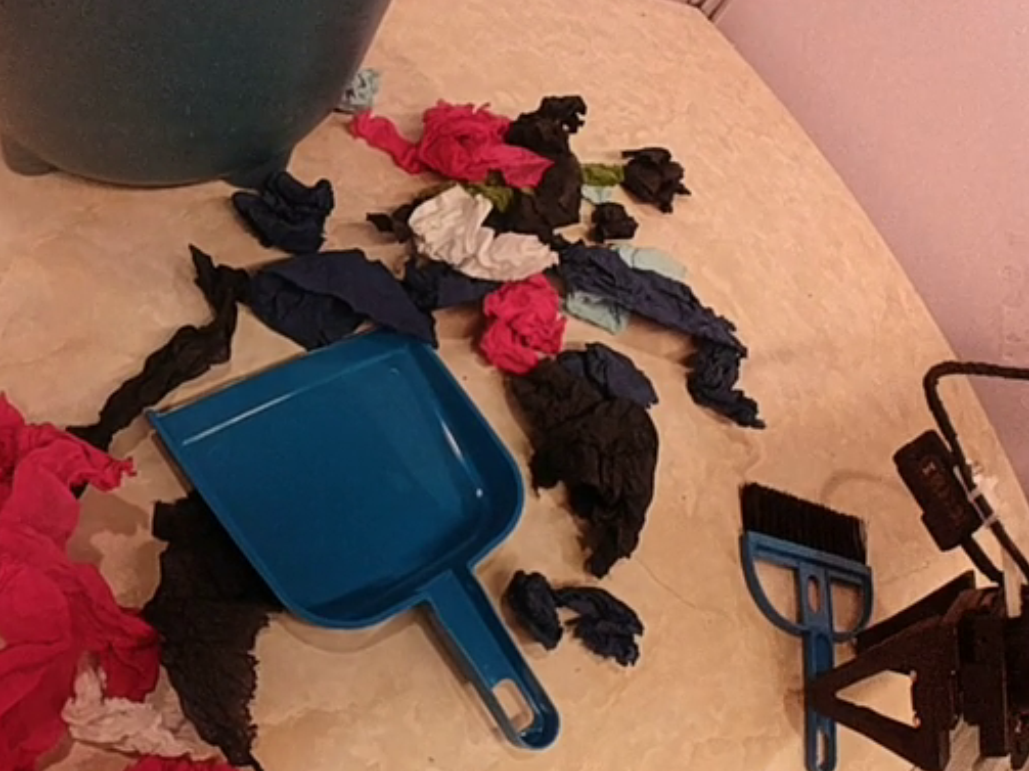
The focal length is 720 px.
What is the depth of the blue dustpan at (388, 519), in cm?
28.6
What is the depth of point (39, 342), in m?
0.27
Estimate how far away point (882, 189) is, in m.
0.62
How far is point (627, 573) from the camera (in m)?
0.32
